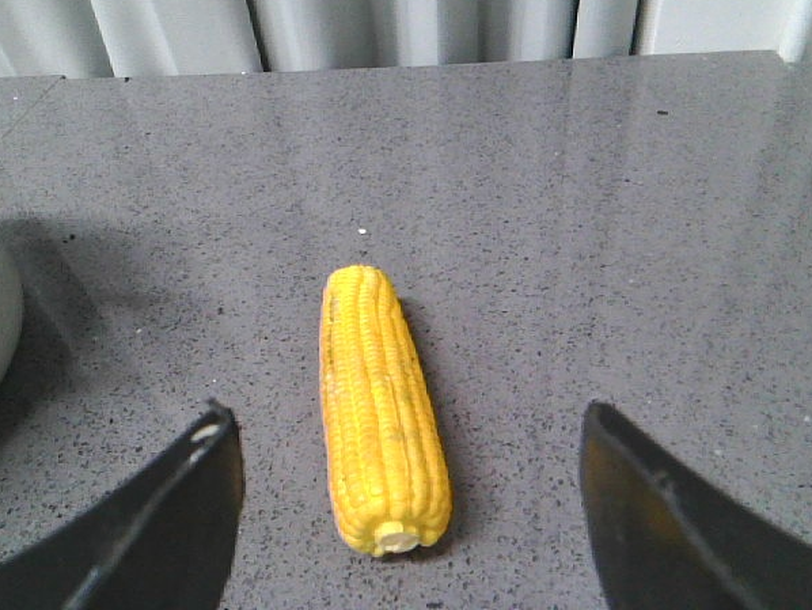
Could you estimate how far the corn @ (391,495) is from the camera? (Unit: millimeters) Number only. 259
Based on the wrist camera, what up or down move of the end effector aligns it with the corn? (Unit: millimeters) 102 down
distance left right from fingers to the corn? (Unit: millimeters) 6 to the left
